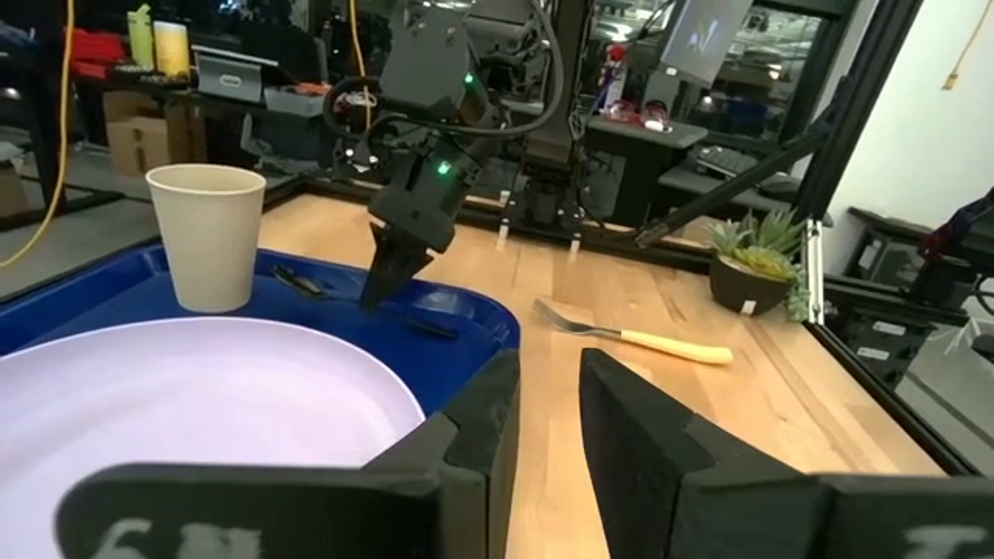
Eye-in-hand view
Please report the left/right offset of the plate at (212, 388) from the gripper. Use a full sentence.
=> The lateral move that lines the hand up with the plate at (212, 388) is 20.4cm to the left.
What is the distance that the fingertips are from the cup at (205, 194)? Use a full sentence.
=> The cup at (205, 194) is located 35.9cm from the end effector's fingertips.
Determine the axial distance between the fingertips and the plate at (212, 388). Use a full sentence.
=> In the gripper's forward direction, the gap from the tips to the plate at (212, 388) measures 19.2cm.
